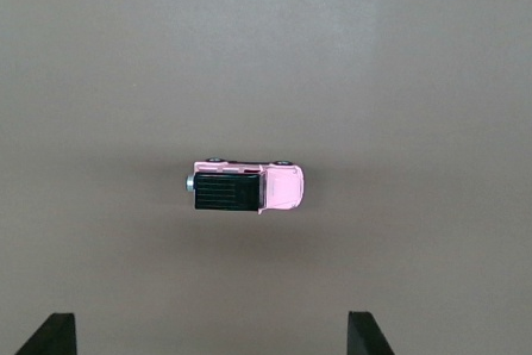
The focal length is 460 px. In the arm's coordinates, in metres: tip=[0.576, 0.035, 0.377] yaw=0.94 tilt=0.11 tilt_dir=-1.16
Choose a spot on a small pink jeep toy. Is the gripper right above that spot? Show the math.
Small pink jeep toy: at (233, 186)
Where the gripper would land: (251, 139)
Offset right in the image: about -0.018 m
Offset up in the image: about -0.042 m
Image right, in the arm's axes = (cos(yaw), sin(yaw)) = (cos(0.94), sin(0.94)) = (0.590, 0.808)
Image up, in the arm's axes = (-sin(yaw), cos(yaw)) = (-0.808, 0.590)
Move = offset right * image right + offset up * image up = -0.018 * (0.590, 0.808) + (-0.042) * (-0.808, 0.590) = (0.023, -0.039) m
Goal = tip + move = (0.576, 0.035) + (0.023, -0.039) = (0.599, -0.004) m
Length of the move = sqrt(0.023^2 + (-0.039)^2) = 0.045 m
Lined up (within 0.02 m)? 0.045 >= 0.02, so no
